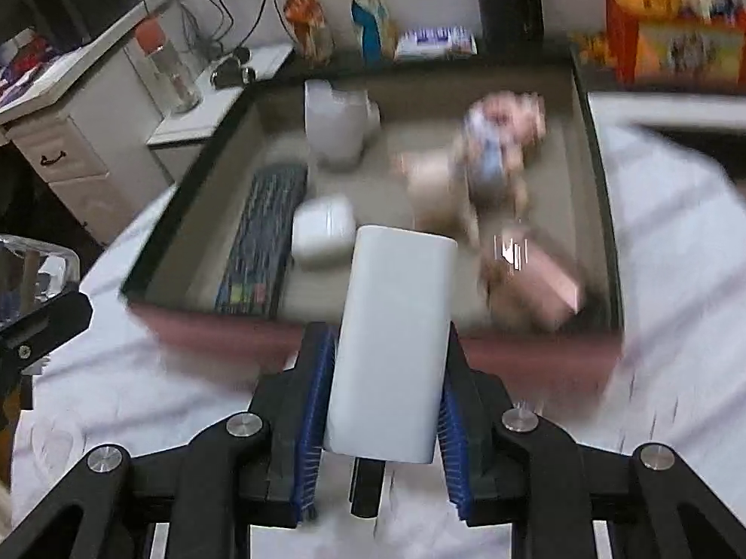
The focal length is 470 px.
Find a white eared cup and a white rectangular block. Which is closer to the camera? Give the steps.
White eared cup: pixel (337, 123), depth ≈ 33.6 cm
White rectangular block: pixel (393, 337), depth ≈ 9.9 cm
Compare the depths: 9.9 < 33.6
Answer: white rectangular block
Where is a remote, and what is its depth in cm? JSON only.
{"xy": [261, 248], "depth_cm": 30.5}
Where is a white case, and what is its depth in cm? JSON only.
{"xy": [322, 227], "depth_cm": 29.6}
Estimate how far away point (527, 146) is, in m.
0.313
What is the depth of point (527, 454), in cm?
6.8
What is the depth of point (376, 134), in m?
0.382
